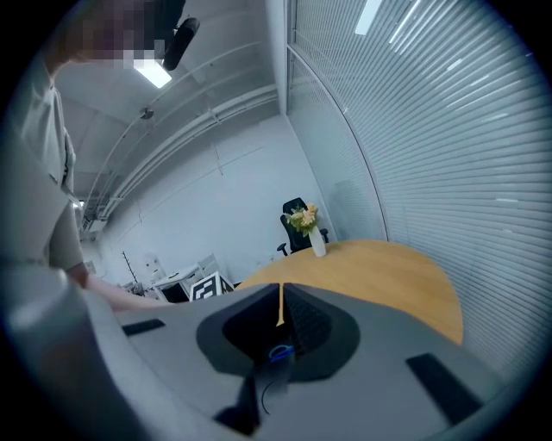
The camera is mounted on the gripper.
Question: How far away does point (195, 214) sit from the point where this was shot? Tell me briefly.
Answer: The z-distance from the camera to point (195, 214) is 2151mm.

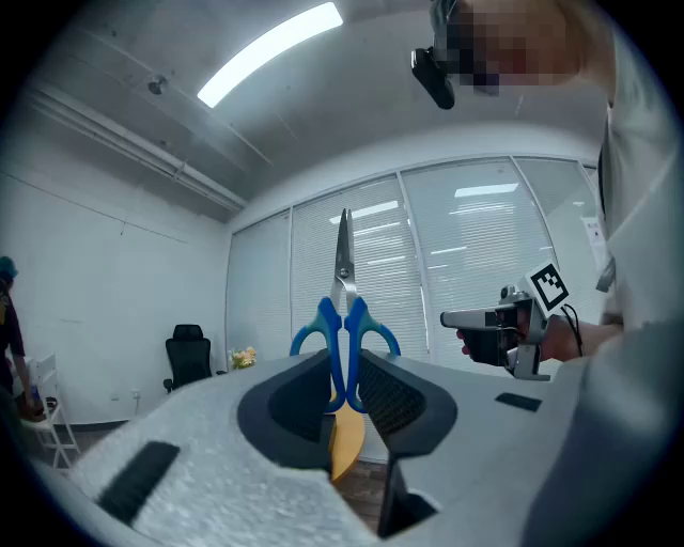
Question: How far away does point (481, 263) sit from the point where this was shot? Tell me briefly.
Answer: The z-distance from the camera to point (481, 263) is 901mm.

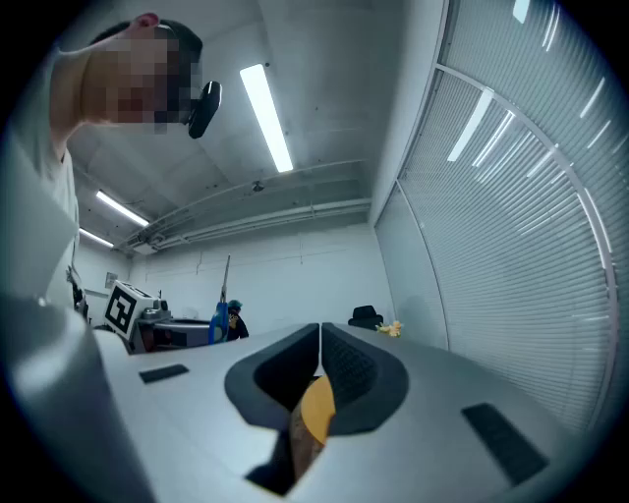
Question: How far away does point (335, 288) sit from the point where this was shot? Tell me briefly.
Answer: The z-distance from the camera to point (335, 288) is 2410mm.

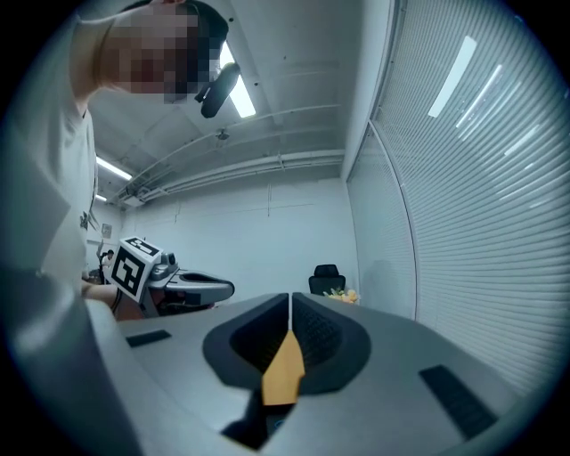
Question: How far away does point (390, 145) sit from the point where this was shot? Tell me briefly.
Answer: The z-distance from the camera to point (390, 145) is 763mm.

